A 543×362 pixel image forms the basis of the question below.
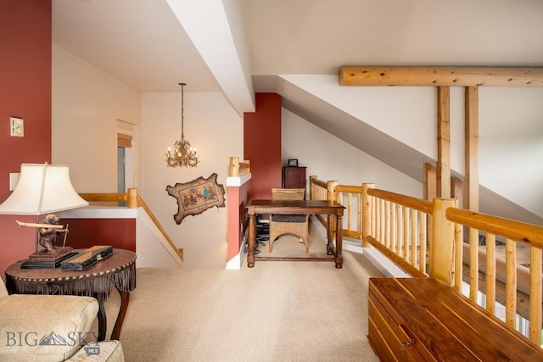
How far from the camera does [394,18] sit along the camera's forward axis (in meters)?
3.54

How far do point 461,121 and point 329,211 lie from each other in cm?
272

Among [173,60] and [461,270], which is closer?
[461,270]

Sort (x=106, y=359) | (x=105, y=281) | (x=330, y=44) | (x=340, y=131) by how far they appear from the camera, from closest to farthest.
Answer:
(x=106, y=359) → (x=105, y=281) → (x=330, y=44) → (x=340, y=131)

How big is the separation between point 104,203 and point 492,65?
617 centimetres

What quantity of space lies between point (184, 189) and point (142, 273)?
10.2 feet

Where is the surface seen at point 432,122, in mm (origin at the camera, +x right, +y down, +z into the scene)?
(2394, -872, 4262)

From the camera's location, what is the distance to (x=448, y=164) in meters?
4.18

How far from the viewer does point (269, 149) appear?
227 inches

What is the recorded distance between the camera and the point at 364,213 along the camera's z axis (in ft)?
11.4

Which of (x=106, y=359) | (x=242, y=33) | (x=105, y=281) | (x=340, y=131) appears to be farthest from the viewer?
(x=340, y=131)

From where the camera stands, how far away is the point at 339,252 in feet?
10.3

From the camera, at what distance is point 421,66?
4.09m

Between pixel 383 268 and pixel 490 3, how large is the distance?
332 centimetres

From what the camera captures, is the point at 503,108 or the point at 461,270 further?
the point at 503,108

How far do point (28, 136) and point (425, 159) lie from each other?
4920mm

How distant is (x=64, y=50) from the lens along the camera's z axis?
3.69 metres

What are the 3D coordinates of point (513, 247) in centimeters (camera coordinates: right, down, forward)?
(117, 32, 138)

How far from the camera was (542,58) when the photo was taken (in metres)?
3.94

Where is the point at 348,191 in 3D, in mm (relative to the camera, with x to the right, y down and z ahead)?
(1013, 134, 3777)

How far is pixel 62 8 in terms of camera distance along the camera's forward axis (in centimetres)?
277

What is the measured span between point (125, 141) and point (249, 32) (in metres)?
3.25

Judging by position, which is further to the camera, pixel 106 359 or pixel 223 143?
pixel 223 143
